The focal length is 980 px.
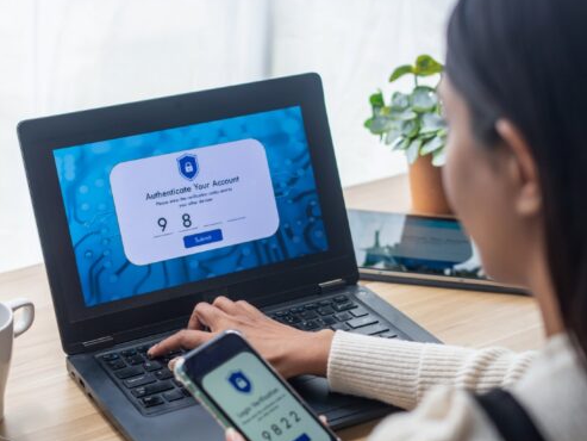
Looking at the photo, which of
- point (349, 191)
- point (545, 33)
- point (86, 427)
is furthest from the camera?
point (349, 191)

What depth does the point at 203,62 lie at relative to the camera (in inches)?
67.7

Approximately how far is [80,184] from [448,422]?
0.61 m

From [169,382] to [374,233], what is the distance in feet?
1.61

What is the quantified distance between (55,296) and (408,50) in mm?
1154

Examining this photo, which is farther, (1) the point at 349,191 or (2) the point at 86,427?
(1) the point at 349,191

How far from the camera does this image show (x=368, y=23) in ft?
6.32

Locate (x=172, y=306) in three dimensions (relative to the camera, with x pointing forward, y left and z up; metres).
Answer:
(1.14, 0.14, -0.10)

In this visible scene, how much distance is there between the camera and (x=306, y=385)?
1042mm

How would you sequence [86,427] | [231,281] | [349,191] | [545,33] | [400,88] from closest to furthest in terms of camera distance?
[545,33], [86,427], [231,281], [349,191], [400,88]

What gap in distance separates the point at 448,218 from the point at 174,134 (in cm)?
50

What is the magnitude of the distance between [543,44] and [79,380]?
662 millimetres

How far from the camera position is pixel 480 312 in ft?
4.02

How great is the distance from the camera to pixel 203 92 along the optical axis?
116 centimetres

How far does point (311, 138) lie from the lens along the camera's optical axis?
4.00 ft

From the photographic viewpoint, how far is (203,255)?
1.16 meters

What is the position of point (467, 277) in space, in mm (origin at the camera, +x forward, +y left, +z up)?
(1286, -226, -74)

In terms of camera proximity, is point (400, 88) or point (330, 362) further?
point (400, 88)

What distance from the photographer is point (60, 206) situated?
1.08 meters

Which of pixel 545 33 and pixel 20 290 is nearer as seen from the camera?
pixel 545 33

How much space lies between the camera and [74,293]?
3.56 feet

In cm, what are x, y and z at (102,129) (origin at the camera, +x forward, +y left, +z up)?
(111, 22, 10)

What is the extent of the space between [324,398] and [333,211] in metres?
0.29
